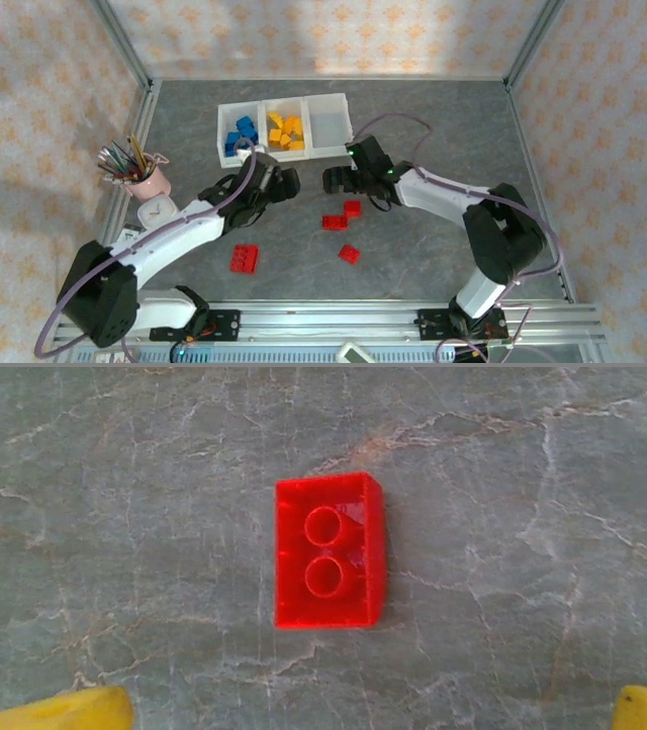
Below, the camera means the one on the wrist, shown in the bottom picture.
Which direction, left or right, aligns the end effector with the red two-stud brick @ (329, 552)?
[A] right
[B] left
[B] left
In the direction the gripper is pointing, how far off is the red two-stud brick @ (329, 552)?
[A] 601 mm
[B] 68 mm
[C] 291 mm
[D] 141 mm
[B] 68 mm
